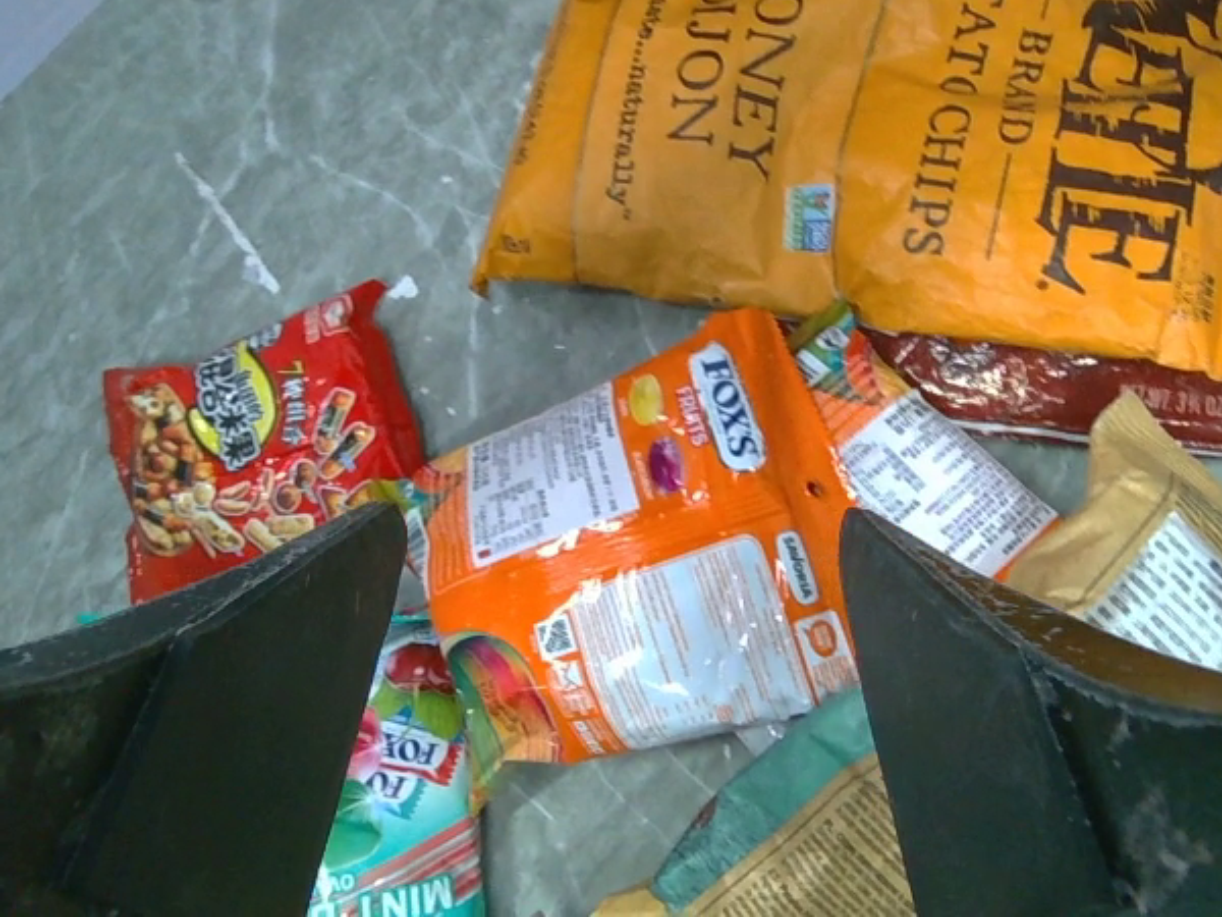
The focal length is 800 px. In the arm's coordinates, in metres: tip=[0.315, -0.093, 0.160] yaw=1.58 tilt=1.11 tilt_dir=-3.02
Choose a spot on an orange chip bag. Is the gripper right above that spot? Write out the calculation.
Orange chip bag: at (1007, 141)
Going straight down, the gripper lands at: (731, 567)
Offset right in the image ≈ 0.094 m
Offset up in the image ≈ 0.139 m
Image right, in the arm's axes = (cos(yaw), sin(yaw)) = (cos(1.58), sin(1.58)) = (-0.009, 1.000)
Image up, in the arm's axes = (-sin(yaw), cos(yaw)) = (-1.000, -0.009)
Move = offset right × image right + offset up × image up = 0.094 × (-0.009, 1.000) + 0.139 × (-1.000, -0.009) = (-0.140, 0.093) m
New position = tip + move = (0.315, -0.093) + (-0.140, 0.093) = (0.175, 0.000) m
Length of the move = √((-0.140)² + 0.093²) = 0.168 m
Lined up (within 0.02 m)? 0.168 ≥ 0.02, so no
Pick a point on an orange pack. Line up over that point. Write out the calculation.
Orange pack: at (632, 561)
Going straight down, the gripper lands at: (731, 567)
Offset right in the image ≈ -0.030 m
Offset up in the image ≈ 0.002 m
Image right, in the arm's axes = (cos(yaw), sin(yaw)) = (cos(1.58), sin(1.58)) = (-0.009, 1.000)
Image up, in the arm's axes = (-sin(yaw), cos(yaw)) = (-1.000, -0.009)
Move = offset right × image right + offset up × image up = -0.030 × (-0.009, 1.000) + 0.002 × (-1.000, -0.009) = (-0.002, -0.030) m
New position = tip + move = (0.315, -0.093) + (-0.002, -0.030) = (0.313, -0.123) m
Length of the move = √((-0.002)² + (-0.030)²) = 0.030 m
Already lined up (within 0.02 m)? 0.030 ≥ 0.02, so no
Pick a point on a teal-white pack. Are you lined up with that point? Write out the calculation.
Teal-white pack: at (404, 834)
Going straight down, the gripper lands at: (731, 567)
Offset right in the image ≈ -0.114 m
Offset up in the image ≈ -0.085 m
Image right, in the arm's axes = (cos(yaw), sin(yaw)) = (cos(1.58), sin(1.58)) = (-0.009, 1.000)
Image up, in the arm's axes = (-sin(yaw), cos(yaw)) = (-1.000, -0.009)
Move = offset right × image right + offset up × image up = -0.114 × (-0.009, 1.000) + (-0.085) × (-1.000, -0.009) = (0.086, -0.113) m
New position = tip + move = (0.315, -0.093) + (0.086, -0.113) = (0.401, -0.206) m
Length of the move = √(0.086² + (-0.113)²) = 0.142 m
Lined up (within 0.02 m)? 0.142 ≥ 0.02, so no
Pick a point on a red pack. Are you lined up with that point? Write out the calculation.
Red pack: at (247, 447)
Going straight down, the gripper lands at: (731, 567)
Offset right in the image ≈ -0.195 m
Offset up in the image ≈ 0.051 m
Image right, in the arm's axes = (cos(yaw), sin(yaw)) = (cos(1.58), sin(1.58)) = (-0.009, 1.000)
Image up, in the arm's axes = (-sin(yaw), cos(yaw)) = (-1.000, -0.009)
Move = offset right × image right + offset up × image up = -0.195 × (-0.009, 1.000) + 0.051 × (-1.000, -0.009) = (-0.049, -0.195) m
New position = tip + move = (0.315, -0.093) + (-0.049, -0.195) = (0.266, -0.288) m
Length of the move = √((-0.049)² + (-0.195)²) = 0.201 m
Lined up (within 0.02 m)? 0.201 ≥ 0.02, so no
